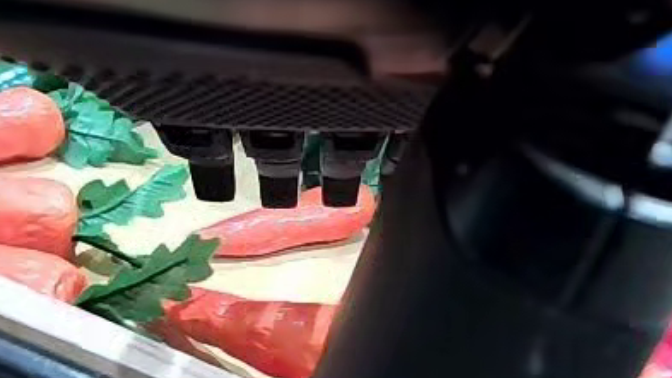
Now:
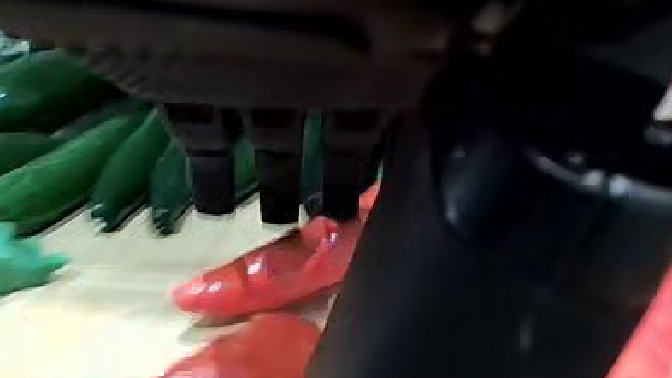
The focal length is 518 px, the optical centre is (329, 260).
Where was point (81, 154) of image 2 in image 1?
hidden
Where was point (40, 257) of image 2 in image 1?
[144, 148]
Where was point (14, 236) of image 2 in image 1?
[126, 132]
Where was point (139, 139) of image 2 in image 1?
hidden
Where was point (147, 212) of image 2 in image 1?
hidden
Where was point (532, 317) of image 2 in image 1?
on the gripper
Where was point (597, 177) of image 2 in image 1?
on the gripper
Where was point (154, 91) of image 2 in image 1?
on the gripper
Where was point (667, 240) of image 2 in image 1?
on the gripper
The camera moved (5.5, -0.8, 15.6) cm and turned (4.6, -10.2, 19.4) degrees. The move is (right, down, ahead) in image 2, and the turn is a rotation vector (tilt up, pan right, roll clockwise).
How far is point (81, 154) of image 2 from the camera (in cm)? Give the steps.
Same point in image 1: hidden, so can't triangulate
Estimated depth ≈ 30.2 cm
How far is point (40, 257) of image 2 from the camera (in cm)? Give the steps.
Same point in image 1: (144, 148)
Lens distortion: small
Without the rotation = (144, 148) rotated by (-4.6, 10.2, -19.4) degrees = (224, 243)
Disparity in x = 224 − 40 = 184 px
Pixels from centre = 224 − 329 = -105 px
Depth = (focal length × move right − pixels from centre × move ahead) / disparity = (518 × 5.5 − (-105) × 15.6) / 184 = (2849 − (-1638)) / 184 = 4487 / 184 = 24.4 cm
